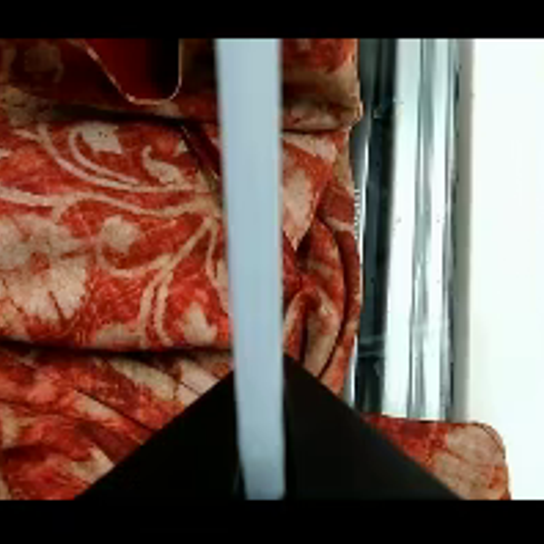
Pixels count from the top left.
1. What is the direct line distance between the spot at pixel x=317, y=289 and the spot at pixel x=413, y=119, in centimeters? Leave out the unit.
13.7
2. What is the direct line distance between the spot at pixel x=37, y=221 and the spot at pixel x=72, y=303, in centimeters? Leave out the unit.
3.4
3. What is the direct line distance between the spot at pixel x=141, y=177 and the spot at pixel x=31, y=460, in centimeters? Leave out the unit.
12.2
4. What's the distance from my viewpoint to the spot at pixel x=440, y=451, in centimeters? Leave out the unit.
31.3
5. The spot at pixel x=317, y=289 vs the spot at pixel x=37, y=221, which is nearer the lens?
spot at pixel x=37, y=221
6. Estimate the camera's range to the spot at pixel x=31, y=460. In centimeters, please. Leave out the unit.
23.2
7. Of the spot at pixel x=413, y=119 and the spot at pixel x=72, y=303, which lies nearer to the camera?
spot at pixel x=72, y=303
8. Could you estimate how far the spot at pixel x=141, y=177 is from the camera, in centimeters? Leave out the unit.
28.2
